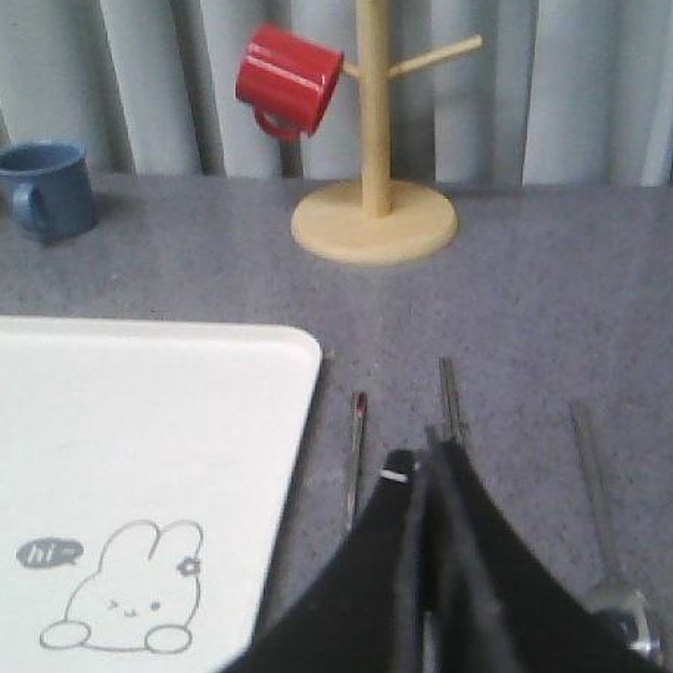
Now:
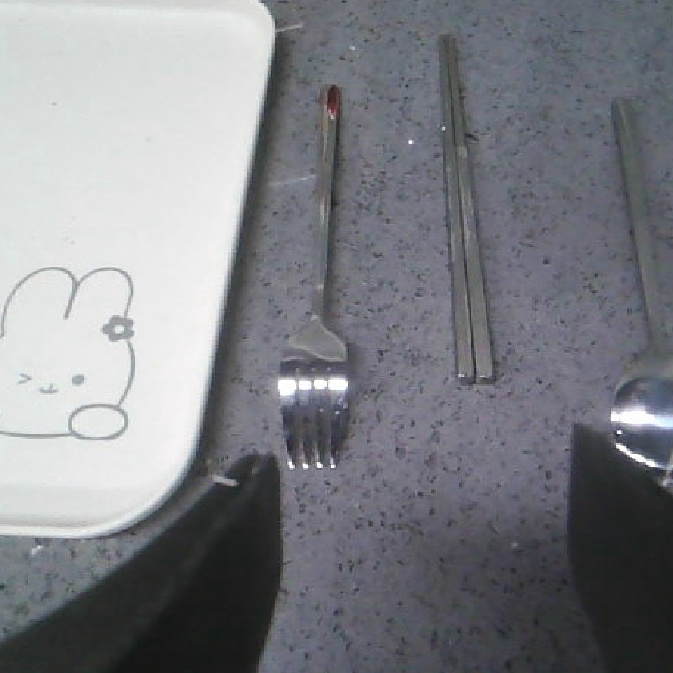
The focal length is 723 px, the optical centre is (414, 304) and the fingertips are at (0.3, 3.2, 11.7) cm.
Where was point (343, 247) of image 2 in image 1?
[365, 504]
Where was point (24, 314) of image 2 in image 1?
[117, 555]
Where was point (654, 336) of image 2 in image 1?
[613, 574]
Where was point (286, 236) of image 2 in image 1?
[322, 498]
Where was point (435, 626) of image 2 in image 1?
out of view
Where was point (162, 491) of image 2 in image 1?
out of view
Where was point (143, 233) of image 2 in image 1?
[213, 495]
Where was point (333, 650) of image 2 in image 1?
out of view
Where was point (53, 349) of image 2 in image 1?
[138, 582]
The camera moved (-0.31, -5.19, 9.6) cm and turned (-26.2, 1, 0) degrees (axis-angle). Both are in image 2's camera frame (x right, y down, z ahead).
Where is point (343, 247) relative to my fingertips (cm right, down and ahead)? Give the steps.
Match in image 1: (365, 504)
Lens distortion: small
With the camera's turn undone = (365, 504) rotated by (26.2, -1, 0) degrees = (353, 167)
Parallax in y = 167 - 247 = -80 px
Pixels from centre = 167 - 304 = -137 px
Depth = (focal length * move down - pixels from centre * move ahead) / parallax = (723 * (-5.19) - (-137) * 9.6) / (-80) = (-3752.37 - (-1315.2)) / (-80) = -2437.17 / (-80) = 30.5 cm
Right of the camera = (x - centre x) * depth / focal length = (343 - 414) * 30.5 / 723 = -3.0 cm
Down from the camera = (y - centre y) * depth / focal length = (247 - 304) * 30.5 / 723 = -2.4 cm
From the fingertips = (right, down, depth) - fingertips = (-3.0, -2.4, 30.5) - (0.3, 3.2, 11.7) = (-3.3, -5.6, 18.8) cm
Between the fingers? no
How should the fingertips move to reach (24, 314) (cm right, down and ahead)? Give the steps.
Match in image 1: (117, 555)
Lens distortion: small
With the camera's turn undone = (117, 555) rotated by (26.2, -1, 0) degrees = (117, 215)
Parallax in y = 215 - 314 = -99 px
Pixels from centre = 215 - 304 = -89 px
Depth = (focal length * move down - pixels from centre * move ahead) / parallax = (723 * (-5.19) - (-89) * 9.6) / (-99) = (-3752.37 - (-854.4)) / (-99) = -2897.97 / (-99) = 29.3 cm
Right of the camera = (x - centre x) * depth / focal length = (24 - 414) * 29.3 / 723 = -15.8 cm
Down from the camera = (y - centre y) * depth / focal length = (314 - 304) * 29.3 / 723 = 0.4 cm
From the fingertips = (right, down, depth) - fingertips = (-15.8, 0.4, 29.3) - (0.3, 3.2, 11.7) = (-16.1, -2.8, 17.6) cm
Between the fingers? no
